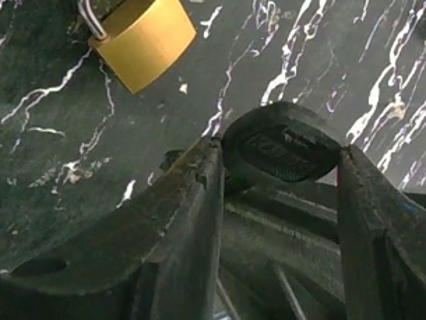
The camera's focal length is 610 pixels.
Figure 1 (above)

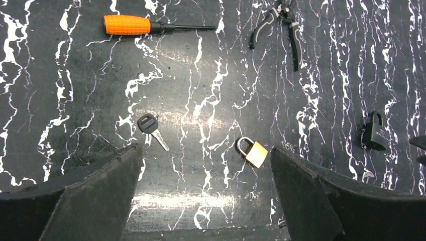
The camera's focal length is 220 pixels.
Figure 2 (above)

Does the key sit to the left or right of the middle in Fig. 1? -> Right.
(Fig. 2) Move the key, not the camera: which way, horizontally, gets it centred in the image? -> Right.
